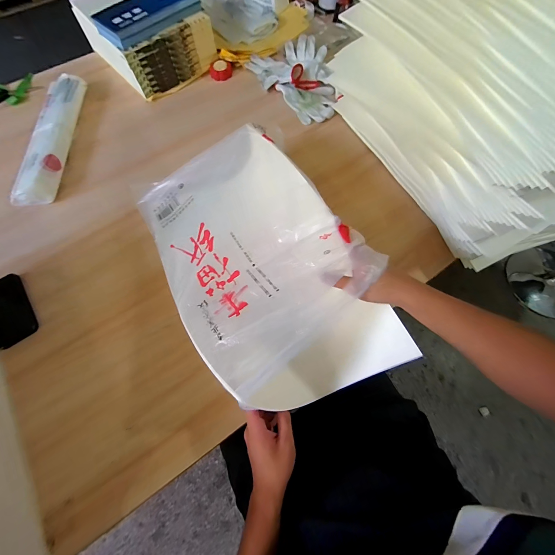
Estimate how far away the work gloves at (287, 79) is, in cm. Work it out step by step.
Edges: (287, 42), (322, 122)
Physical span ≈ 25.7 cm
Span in the image = √((322 − 287)² + (122 − 42)²) = 87 px
Focal length ≈ 260 px
Distance from the camera = focal length × physical span ÷ span in the image = 260 × 25.7 ÷ 87 = 76.8 cm
